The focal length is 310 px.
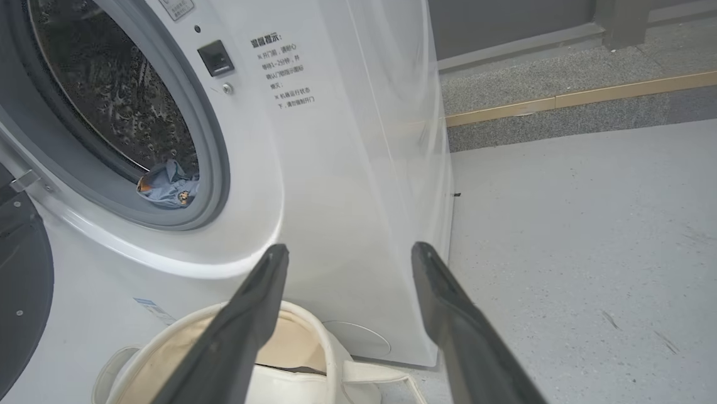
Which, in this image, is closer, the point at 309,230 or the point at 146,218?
the point at 309,230

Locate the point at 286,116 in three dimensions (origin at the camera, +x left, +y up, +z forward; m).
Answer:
(0.053, 0.062, 0.226)

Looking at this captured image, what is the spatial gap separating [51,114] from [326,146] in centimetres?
42.4

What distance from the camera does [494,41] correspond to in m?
0.979

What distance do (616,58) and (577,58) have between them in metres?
0.090

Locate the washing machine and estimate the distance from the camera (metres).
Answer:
(352, 189), 0.256 metres

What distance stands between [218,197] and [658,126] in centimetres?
99.8

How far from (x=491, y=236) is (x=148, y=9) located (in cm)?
62.8

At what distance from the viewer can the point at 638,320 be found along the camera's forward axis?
0.448 metres

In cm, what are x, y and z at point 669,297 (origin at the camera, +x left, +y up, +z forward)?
(-47.0, -14.4, 46.0)

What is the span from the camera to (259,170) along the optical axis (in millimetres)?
297

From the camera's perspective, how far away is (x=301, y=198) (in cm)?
27.9

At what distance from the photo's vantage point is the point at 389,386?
46.5cm

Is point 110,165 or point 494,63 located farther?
point 494,63

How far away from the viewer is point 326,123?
0.222 metres

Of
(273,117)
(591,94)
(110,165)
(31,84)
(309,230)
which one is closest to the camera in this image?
(273,117)

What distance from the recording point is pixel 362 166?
23.9cm

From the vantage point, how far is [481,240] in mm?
634
